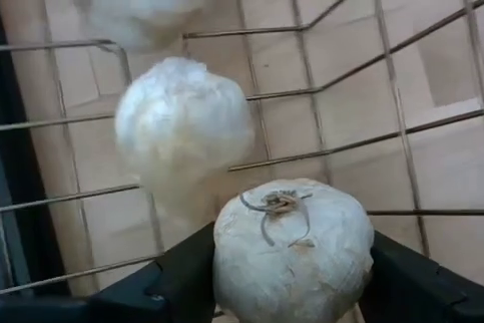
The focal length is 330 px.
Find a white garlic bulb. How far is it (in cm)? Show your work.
Position in the image: (294, 261)
Endpoints: (215, 258), (372, 262)
Size in the image = √((372 − 215)² + (262 − 258)²) = 157 px
Physical size ≈ 4.0 cm
Distance = focal length × physical size ÷ size in the image = 330 × 4.0 ÷ 157 = 8.4 cm
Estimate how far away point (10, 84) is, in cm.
16.6
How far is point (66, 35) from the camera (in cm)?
16.5
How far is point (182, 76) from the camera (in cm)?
11.9
